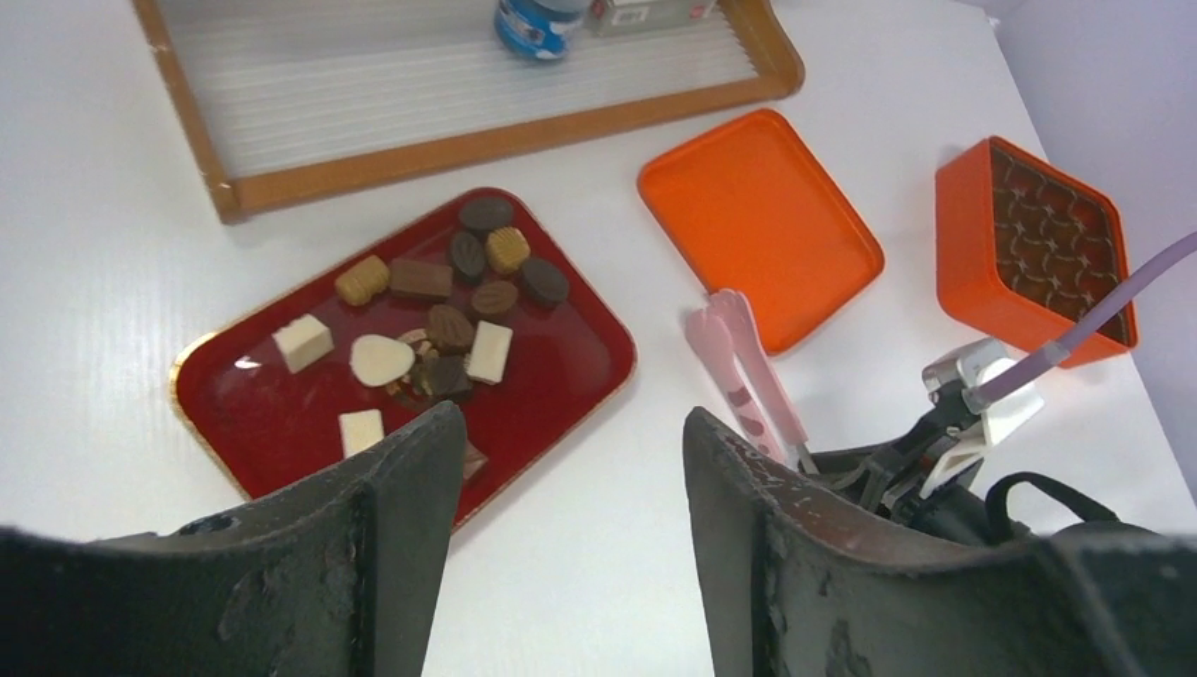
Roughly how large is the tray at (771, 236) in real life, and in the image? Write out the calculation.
Physical size ≈ 18.8 cm
Edges: (699, 137), (829, 316)
Apparent size = √((829 − 699)² + (316 − 137)²) = 221 px
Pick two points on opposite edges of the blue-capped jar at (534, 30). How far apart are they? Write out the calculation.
Physical size ≈ 6.1 cm
Edges: (496, 30), (575, 30)
Apparent size = 575 − 496 = 79 px
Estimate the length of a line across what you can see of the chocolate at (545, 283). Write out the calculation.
Physical size ≈ 3.6 cm
Edges: (524, 263), (562, 300)
Apparent size = √((562 − 524)² + (300 − 263)²) = 53 px
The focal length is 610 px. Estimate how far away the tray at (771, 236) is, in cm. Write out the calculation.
Distance = focal length × physical size / apparent size = 610 × 18.8 / 221 = 51.9 cm
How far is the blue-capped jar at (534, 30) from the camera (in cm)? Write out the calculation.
Distance = focal length × physical size / apparent size = 610 × 6.1 / 79 = 47.1 cm
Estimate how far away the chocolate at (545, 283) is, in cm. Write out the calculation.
Distance = focal length × physical size / apparent size = 610 × 3.6 / 53 = 41.4 cm
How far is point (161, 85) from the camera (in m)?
0.38
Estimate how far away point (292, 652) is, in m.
0.07
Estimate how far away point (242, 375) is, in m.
0.34
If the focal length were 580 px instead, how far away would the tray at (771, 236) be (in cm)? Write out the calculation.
Distance = focal length × physical size / apparent size = 580 × 18.8 / 221 = 49.3 cm
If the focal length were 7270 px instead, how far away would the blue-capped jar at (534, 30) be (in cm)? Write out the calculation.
Distance = focal length × physical size / apparent size = 7270 × 6.1 / 79 = 561.4 cm
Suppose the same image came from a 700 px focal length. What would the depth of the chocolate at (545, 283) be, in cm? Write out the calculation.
Distance = focal length × physical size / apparent size = 700 × 3.6 / 53 = 47.5 cm
